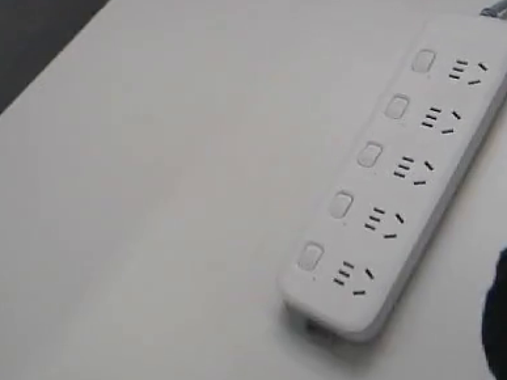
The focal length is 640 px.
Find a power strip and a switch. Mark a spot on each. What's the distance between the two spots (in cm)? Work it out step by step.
Power strip: pixel (353, 261), depth ≈ 40.9 cm
Switch: pixel (341, 202), depth ≈ 43.5 cm
Offset across the image ≈ 3.5 cm
Depth offset = 43.5 − 40.9 = 2.6 cm
Total distance = √(offset across the image² + depth offset²) = √(3.5² + 2.6²) = 4.4 cm
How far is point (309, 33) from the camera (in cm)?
56.7
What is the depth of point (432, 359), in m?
0.393
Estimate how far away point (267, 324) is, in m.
0.442
